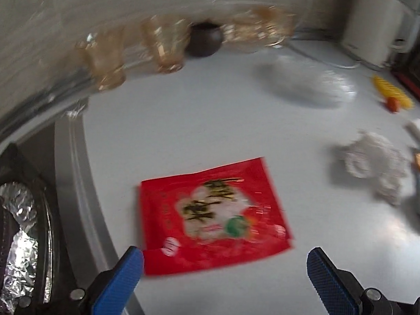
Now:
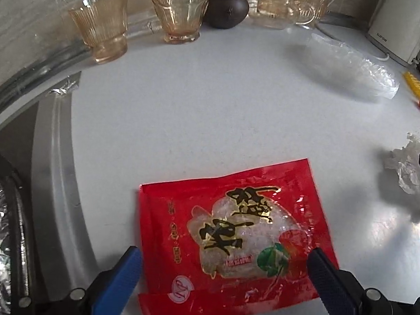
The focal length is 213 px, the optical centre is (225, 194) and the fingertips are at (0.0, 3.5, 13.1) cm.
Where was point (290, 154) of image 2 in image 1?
[252, 154]
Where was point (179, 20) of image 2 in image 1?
[166, 53]
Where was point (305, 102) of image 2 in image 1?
[268, 113]
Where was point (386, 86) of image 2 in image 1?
[343, 92]
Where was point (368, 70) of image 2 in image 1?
[325, 81]
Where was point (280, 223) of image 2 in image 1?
[242, 201]
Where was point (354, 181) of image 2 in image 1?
[308, 171]
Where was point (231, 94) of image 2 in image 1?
[208, 112]
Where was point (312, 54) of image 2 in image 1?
[278, 72]
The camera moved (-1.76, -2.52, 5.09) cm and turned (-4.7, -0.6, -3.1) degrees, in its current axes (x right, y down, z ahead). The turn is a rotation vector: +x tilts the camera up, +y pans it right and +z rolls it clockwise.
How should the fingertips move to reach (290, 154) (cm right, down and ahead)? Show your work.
Match in image 1: (252, 154)
Lens distortion: small
Without the rotation = (252, 154) rotated by (4.7, 0.6, 3.1) degrees = (257, 137)
Disparity in x = 257 - 290 = -33 px
Pixels from centre = 257 - 225 = 32 px
Depth = (focal length * move right - pixels from centre * move ahead) / disparity = (213 * (-1.76) - 32 * 5.09) / (-33) = (-374.88 - 162.88) / (-33) = -537.76 / (-33) = 16.3 cm
Right of the camera ~ 5.2 cm
Down from the camera ~ -3.3 cm
Offset = (right, down, depth) - fingertips = (5.2, -3.3, 16.3) - (0.0, 3.5, 13.1) = (5.2, -6.8, 3.2) cm
Between the fingers? no
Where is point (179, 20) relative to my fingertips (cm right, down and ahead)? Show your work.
Match in image 1: (166, 53)
Lens distortion: too large to triangulate
Depth by eye ~ 19.0 cm
Right of the camera ~ -5.6 cm
Down from the camera ~ -21.2 cm
Offset = (right, down, depth) - fingertips = (-5.6, -21.2, 19.0) - (0.0, 3.5, 13.1) = (-5.6, -24.7, 5.9) cm
Between the fingers? no
